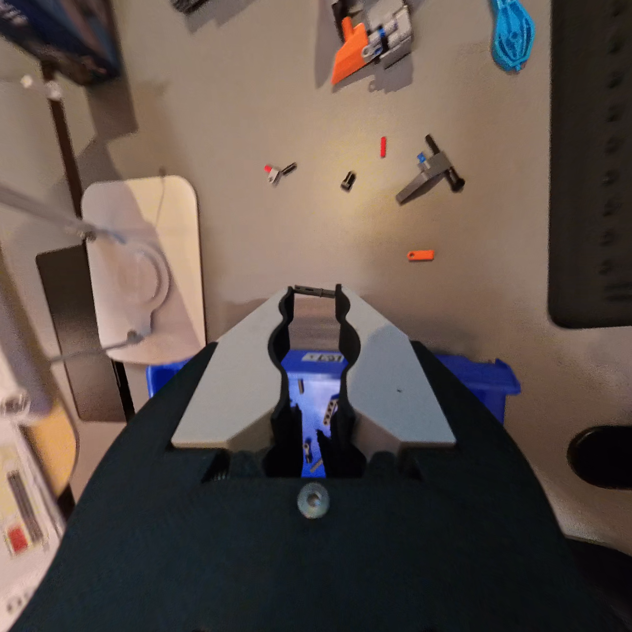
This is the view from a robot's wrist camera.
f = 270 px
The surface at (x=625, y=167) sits 19 centimetres from the camera.
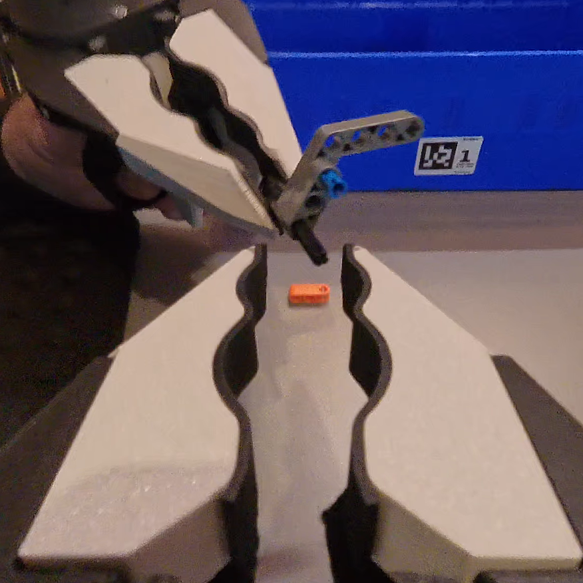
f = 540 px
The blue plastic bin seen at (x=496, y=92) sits 31 centimetres from the camera.
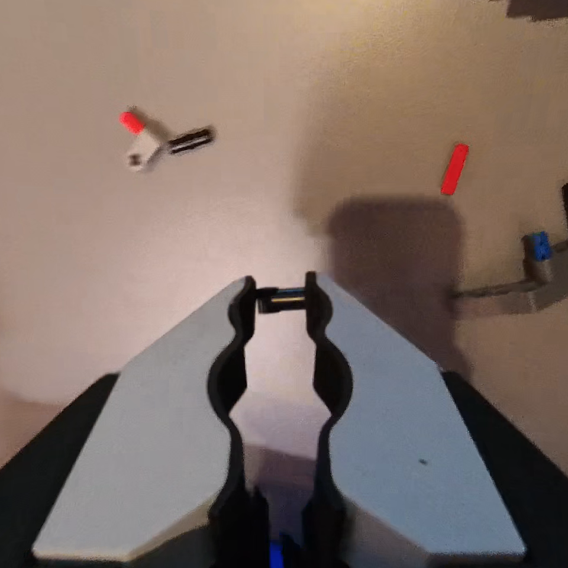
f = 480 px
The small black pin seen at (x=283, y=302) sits 14 centimetres from the camera.
